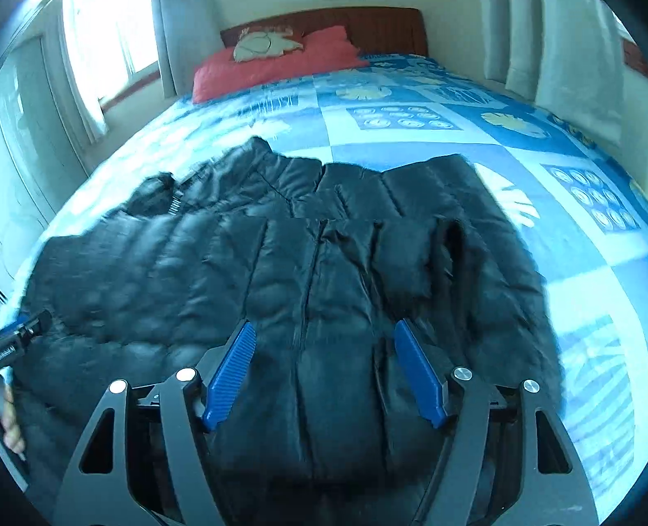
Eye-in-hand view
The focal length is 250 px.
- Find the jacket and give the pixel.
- 201,275
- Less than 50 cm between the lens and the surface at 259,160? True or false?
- True
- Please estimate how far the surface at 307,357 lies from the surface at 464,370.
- The distance is about 7.1 cm.
